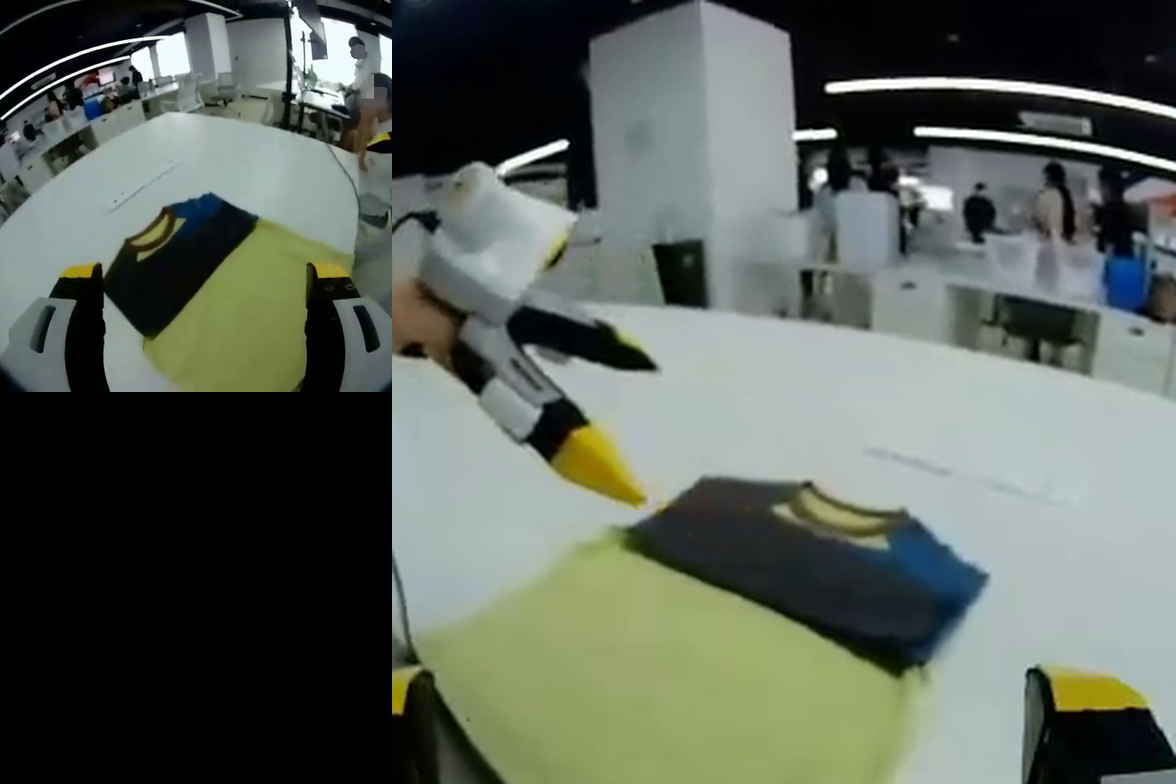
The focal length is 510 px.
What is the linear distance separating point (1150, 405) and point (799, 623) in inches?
36.84

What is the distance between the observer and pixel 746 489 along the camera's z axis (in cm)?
58.6

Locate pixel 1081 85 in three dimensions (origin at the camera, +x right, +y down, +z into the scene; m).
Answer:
(2.879, -2.981, 3.596)

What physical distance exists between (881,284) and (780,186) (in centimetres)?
135.0

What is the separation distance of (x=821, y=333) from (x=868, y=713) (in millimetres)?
1068

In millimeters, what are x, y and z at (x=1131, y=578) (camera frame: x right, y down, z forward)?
(370, 177, 417)

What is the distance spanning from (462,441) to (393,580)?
365 mm

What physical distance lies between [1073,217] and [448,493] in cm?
403.4

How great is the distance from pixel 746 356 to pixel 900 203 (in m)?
2.050

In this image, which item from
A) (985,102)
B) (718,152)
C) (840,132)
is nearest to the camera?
(718,152)

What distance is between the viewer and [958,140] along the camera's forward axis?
5672 millimetres

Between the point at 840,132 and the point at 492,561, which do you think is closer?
the point at 492,561

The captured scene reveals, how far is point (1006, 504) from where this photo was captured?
0.557 m

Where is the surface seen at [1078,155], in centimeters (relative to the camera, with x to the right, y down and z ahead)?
(366.9, -299.7, 504.7)

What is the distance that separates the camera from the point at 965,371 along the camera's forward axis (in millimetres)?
1031

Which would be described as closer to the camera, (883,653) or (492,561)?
(883,653)

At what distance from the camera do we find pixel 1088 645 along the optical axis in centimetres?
34.2

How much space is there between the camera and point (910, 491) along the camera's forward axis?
0.587 m

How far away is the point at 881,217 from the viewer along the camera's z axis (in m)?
2.541

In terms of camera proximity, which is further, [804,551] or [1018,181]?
[1018,181]

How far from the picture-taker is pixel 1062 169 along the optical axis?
10.598ft

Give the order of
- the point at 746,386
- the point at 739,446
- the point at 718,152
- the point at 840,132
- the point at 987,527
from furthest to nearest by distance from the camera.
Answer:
the point at 840,132 > the point at 718,152 > the point at 746,386 > the point at 739,446 > the point at 987,527

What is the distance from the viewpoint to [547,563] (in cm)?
44.5
